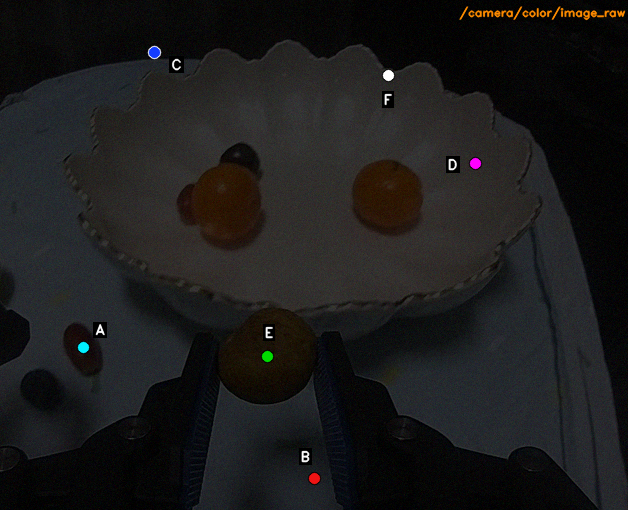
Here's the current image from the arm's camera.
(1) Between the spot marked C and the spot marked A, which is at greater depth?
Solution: The spot marked C.
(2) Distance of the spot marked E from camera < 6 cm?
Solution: No.
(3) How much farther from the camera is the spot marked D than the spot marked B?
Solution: 10.6 cm.
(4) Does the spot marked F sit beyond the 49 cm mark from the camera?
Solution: No.
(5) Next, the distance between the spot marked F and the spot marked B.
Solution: 30.1 cm.
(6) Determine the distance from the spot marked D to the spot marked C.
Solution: 50.8 cm.
